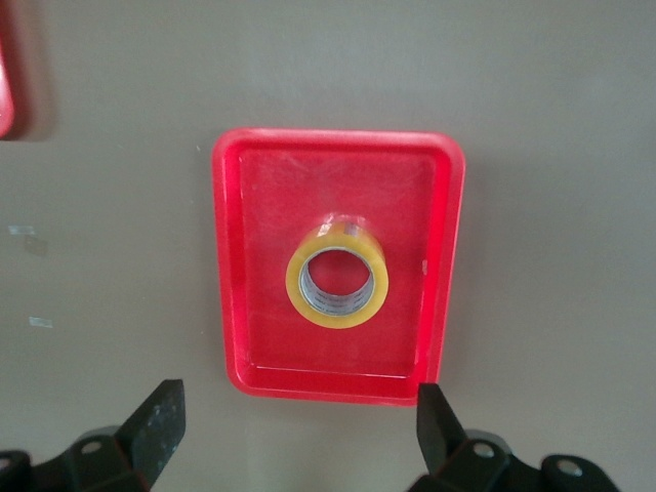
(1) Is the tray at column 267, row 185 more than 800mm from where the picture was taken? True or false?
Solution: false
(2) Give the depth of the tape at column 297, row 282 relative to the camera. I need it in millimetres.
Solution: 435mm
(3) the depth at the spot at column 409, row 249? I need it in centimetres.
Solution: 46.7cm
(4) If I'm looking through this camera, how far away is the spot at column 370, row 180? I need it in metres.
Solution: 0.445m
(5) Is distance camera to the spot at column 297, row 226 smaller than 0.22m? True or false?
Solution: false
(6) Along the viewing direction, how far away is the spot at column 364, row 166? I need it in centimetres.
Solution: 44.0cm
